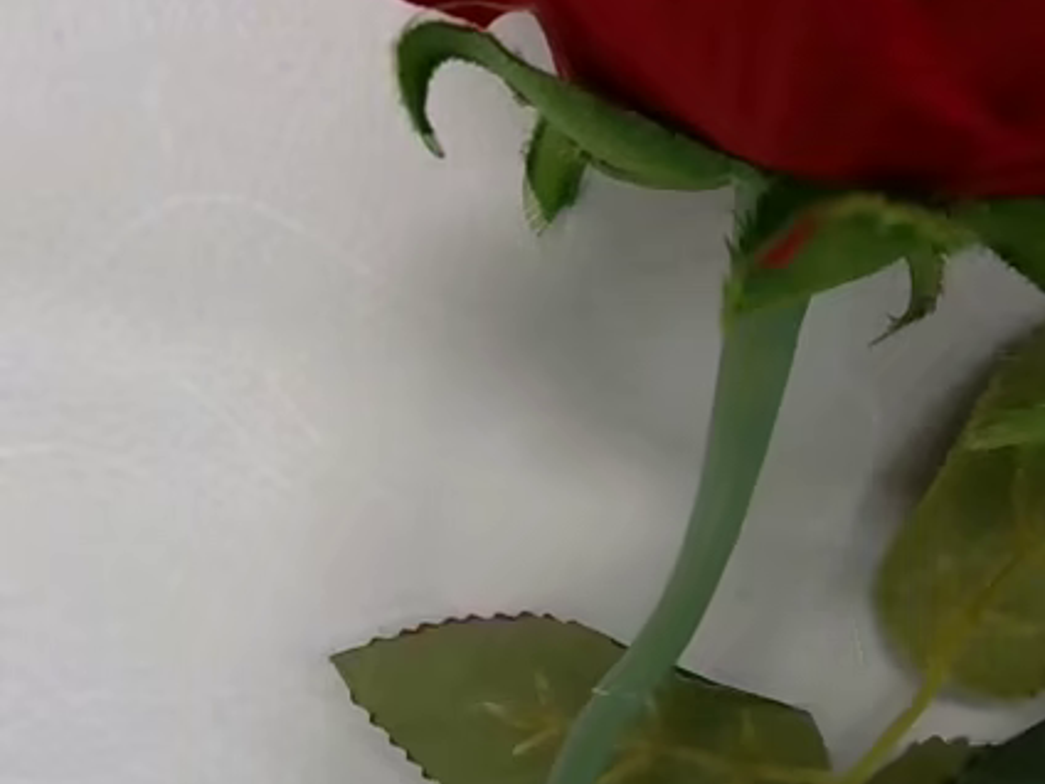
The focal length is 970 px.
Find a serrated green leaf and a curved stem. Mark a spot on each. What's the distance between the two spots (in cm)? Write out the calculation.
Serrated green leaf: pixel (999, 573), depth ≈ 12.2 cm
Curved stem: pixel (752, 366), depth ≈ 12.2 cm
Difference in the image plane ≈ 4.1 cm
Depth difference = 12.2 - 12.2 = 0.0 cm
Straight-line distance = sqrt(difference in the image plane^2 + depth difference^2) = sqrt(4.1^2 + 0.0^2) = 4.1 cm
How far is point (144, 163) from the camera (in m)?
0.114
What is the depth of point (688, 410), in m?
0.123
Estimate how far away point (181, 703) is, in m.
0.123
